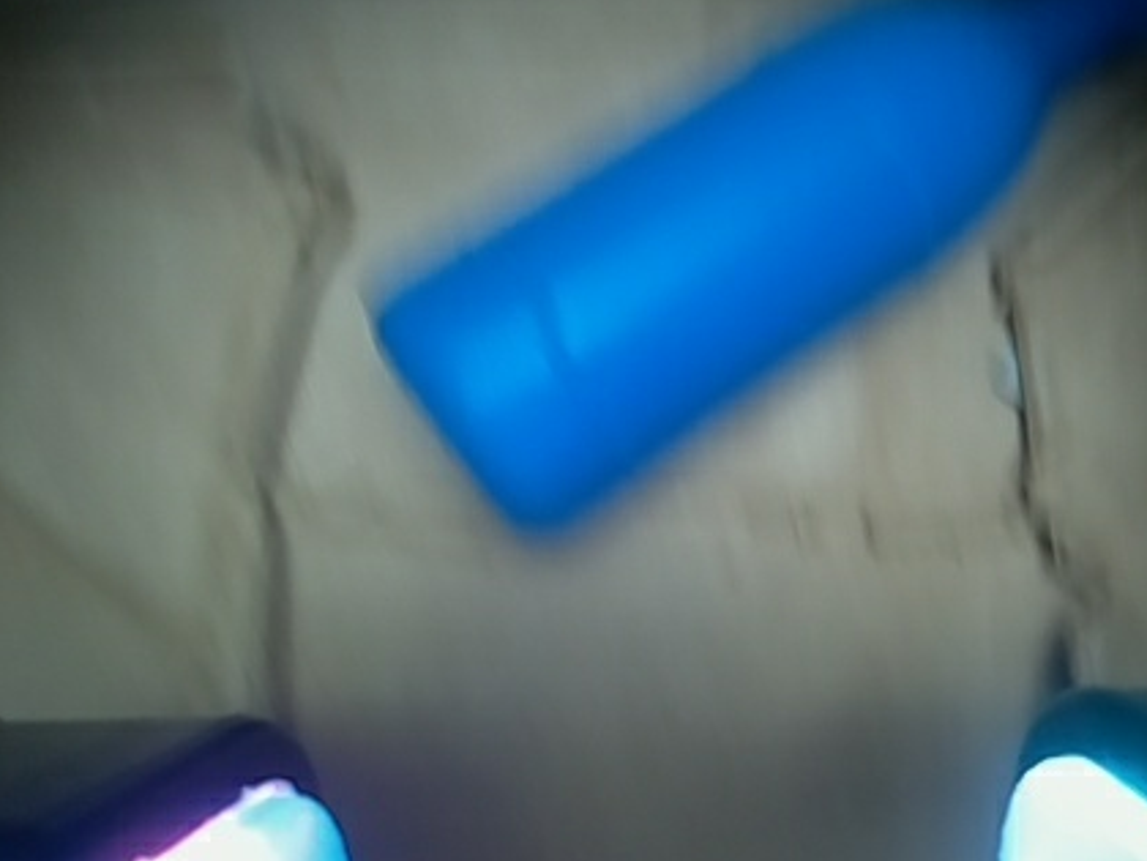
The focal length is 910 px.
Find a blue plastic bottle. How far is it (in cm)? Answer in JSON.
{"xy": [577, 340], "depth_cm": 9.4}
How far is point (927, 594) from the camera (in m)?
0.128
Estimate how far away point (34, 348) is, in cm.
11.0
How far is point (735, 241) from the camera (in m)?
0.097
